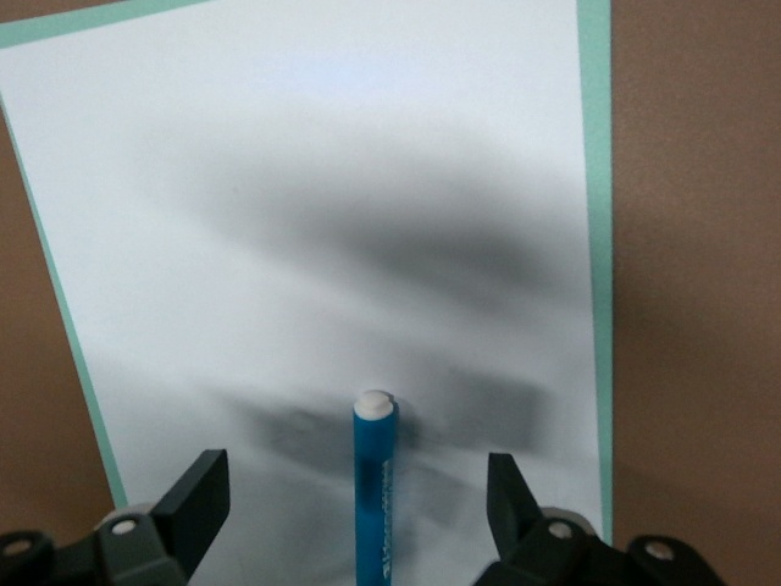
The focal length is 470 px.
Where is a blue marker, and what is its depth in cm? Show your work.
Position in the image: (375, 414)
Opposite edges: (355, 488), (392, 488)
Size in the image = 392 - 355 = 37 px
Physical size ≈ 1.4 cm
Distance = focal length · physical size / size in the image = 470 · 1.4 / 37 = 17.8 cm
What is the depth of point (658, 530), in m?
0.187
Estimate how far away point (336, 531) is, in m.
0.207
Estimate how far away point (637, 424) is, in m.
0.178
